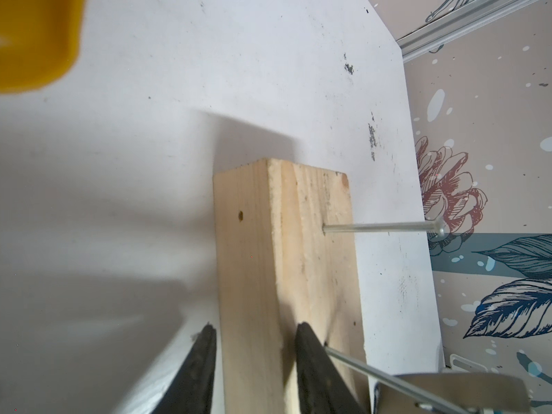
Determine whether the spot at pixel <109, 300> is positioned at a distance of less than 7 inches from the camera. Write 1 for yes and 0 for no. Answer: 1
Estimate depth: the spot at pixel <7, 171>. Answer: roughly 2.4 inches
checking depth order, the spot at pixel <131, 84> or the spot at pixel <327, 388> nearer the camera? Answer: the spot at pixel <327, 388>
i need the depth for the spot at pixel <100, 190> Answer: roughly 3.1 inches
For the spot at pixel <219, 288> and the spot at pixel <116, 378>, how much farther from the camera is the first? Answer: roughly 1.4 inches
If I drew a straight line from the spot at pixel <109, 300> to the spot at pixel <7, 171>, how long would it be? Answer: roughly 2.0 inches
